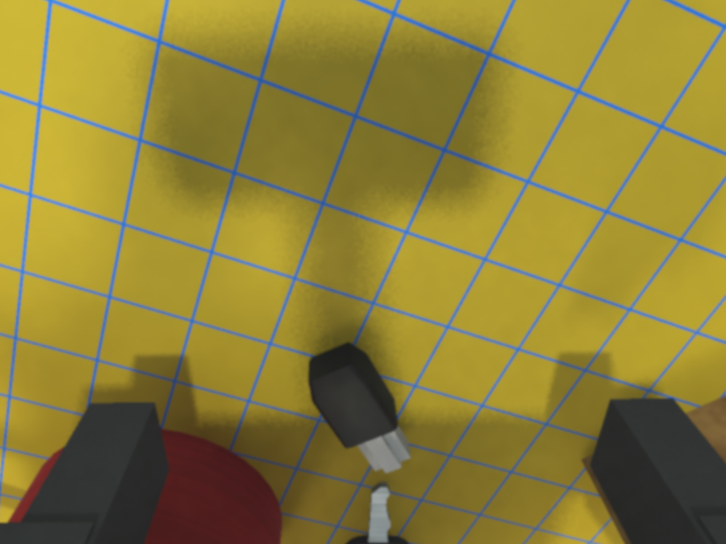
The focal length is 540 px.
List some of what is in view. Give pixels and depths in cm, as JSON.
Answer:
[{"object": "plug", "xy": [357, 405], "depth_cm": 14.3}]

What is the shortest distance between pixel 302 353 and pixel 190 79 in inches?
3.02

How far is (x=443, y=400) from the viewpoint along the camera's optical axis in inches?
6.36

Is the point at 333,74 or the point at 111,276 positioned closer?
the point at 333,74

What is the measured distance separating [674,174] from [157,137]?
122 mm

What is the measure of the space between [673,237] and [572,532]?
11.4cm

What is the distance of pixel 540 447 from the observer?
172 millimetres

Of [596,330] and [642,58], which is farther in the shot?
[596,330]

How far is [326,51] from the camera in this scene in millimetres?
115

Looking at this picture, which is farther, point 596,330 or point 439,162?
point 596,330

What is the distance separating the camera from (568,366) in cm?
15.7

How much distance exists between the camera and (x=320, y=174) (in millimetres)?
127

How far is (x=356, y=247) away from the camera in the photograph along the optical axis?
137 millimetres

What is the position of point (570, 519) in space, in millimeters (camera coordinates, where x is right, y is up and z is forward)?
(72, -86, 189)

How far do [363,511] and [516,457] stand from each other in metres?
0.06

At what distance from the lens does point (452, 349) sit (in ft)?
0.50

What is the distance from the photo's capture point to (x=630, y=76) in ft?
0.40

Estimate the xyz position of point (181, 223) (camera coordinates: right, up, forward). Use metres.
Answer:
(-0.045, 0.012, 0.132)
